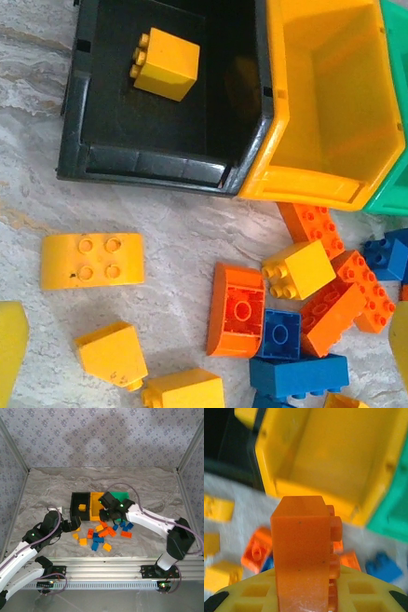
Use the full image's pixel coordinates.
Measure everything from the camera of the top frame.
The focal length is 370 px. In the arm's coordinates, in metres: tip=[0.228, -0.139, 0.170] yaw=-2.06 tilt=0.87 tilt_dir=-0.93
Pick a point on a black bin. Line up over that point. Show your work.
Black bin: pixel (152, 161)
Where the gripper would land: (97, 311)
Gap right in the picture ~ 0.019 m
Gap up in the picture ~ 0.090 m
Picture right, in the arm's axes = (cos(yaw), sin(yaw)) = (cos(-2.06), sin(-2.06)) = (-0.470, -0.883)
Picture up, in the arm's axes = (-sin(yaw), cos(yaw)) = (0.883, -0.470)
Move = gap right * picture right + gap up * picture up = 0.019 * (-0.470, -0.883) + 0.090 * (0.883, -0.470) = (0.071, -0.059) m
Goal = tip + move = (0.228, -0.139) + (0.071, -0.059) = (0.299, -0.198) m
Distance to move = sqrt(0.071**2 + (-0.059)**2) = 0.092 m
Lined up already (within 0.02 m)? 0.092 >= 0.02, so no
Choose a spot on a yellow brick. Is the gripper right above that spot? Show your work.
Yellow brick: pixel (166, 63)
Where the gripper would land: (97, 311)
Gap right in the picture ~ 0.026 m
Gap up in the picture ~ 0.164 m
Picture right, in the arm's axes = (cos(yaw), sin(yaw)) = (cos(-2.06), sin(-2.06)) = (-0.470, -0.883)
Picture up, in the arm's axes = (-sin(yaw), cos(yaw)) = (0.883, -0.470)
Move = gap right * picture right + gap up * picture up = 0.026 * (-0.470, -0.883) + 0.164 * (0.883, -0.470) = (0.133, -0.100) m
Goal = tip + move = (0.228, -0.139) + (0.133, -0.100) = (0.361, -0.239) m
Distance to move = sqrt(0.133**2 + (-0.100)**2) = 0.166 m
Lined up (within 0.02 m)? 0.166 >= 0.02, so no
